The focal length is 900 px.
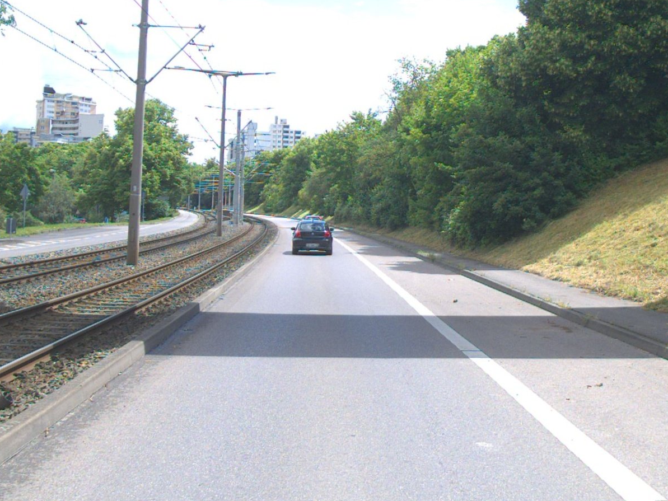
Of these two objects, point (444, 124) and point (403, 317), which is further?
point (444, 124)

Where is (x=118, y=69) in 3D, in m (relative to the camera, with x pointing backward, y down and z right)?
(-28.02, -5.35, -6.66)

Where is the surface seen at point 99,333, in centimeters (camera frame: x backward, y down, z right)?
(-1276, 111, -327)

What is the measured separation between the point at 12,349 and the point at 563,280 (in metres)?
14.2

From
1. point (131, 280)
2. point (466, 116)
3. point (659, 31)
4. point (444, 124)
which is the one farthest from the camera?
point (444, 124)

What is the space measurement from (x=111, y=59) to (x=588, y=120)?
16328mm

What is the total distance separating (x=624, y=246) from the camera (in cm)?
2331

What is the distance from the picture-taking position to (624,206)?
1076 inches

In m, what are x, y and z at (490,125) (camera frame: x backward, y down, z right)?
(-34.38, -4.57, 5.98)

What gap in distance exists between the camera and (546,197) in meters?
31.2

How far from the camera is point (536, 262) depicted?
2666cm

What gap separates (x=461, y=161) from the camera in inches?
1333

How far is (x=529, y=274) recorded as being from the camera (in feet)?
81.1

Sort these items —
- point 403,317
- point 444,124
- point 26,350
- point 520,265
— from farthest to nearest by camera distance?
point 444,124 → point 520,265 → point 403,317 → point 26,350

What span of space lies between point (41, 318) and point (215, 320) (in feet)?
9.40

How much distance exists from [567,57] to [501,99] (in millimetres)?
2617

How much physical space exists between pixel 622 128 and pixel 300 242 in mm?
13670

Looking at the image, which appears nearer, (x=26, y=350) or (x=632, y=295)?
(x=26, y=350)

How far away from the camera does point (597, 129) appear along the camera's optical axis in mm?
31737

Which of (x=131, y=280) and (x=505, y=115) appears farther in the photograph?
(x=505, y=115)

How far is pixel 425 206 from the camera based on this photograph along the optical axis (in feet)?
168

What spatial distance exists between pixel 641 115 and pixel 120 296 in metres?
20.5

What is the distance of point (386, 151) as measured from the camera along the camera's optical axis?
7075 cm
